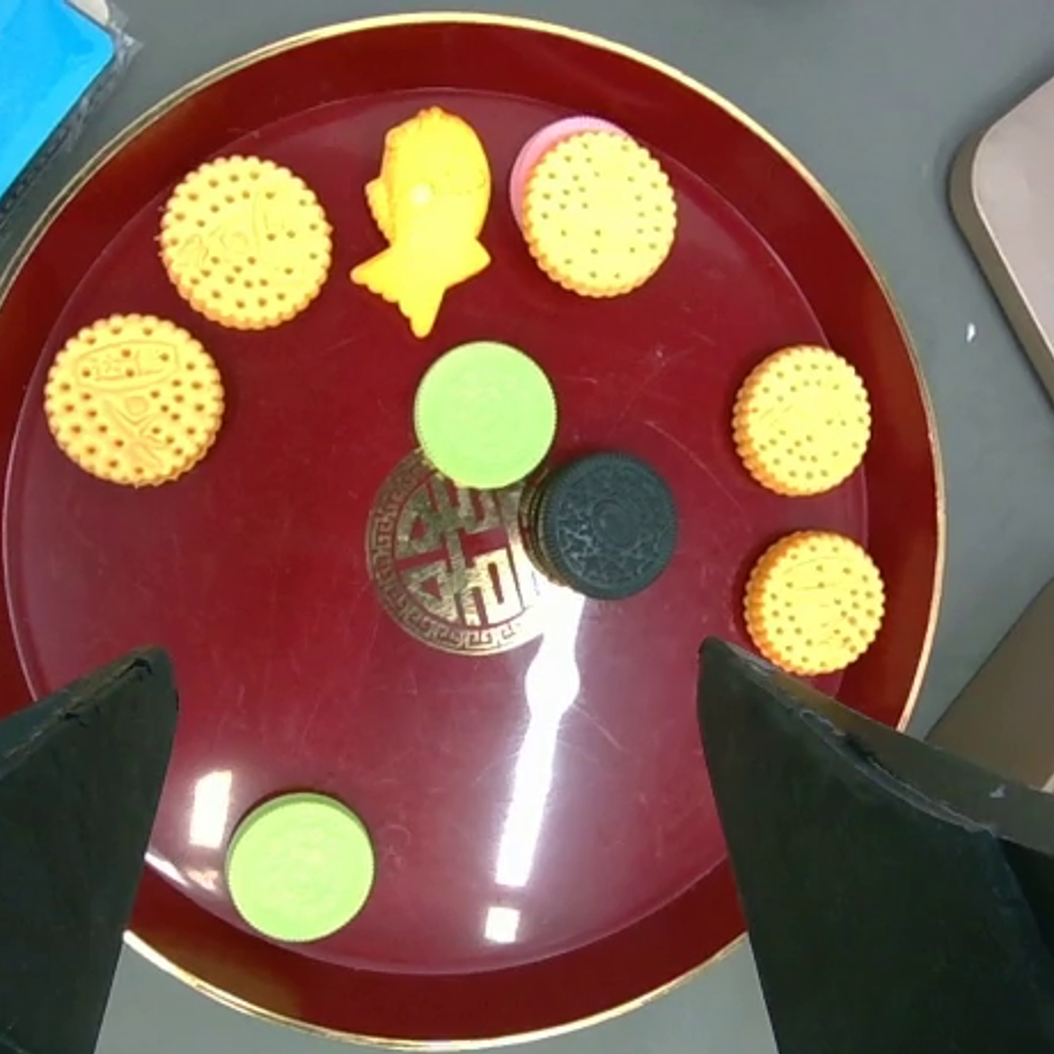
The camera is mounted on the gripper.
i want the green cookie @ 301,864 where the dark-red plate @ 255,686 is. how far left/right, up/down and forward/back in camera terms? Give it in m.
left by 0.014, up by 0.054, forward by 0.003
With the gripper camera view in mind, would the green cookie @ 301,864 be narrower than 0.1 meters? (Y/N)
Y
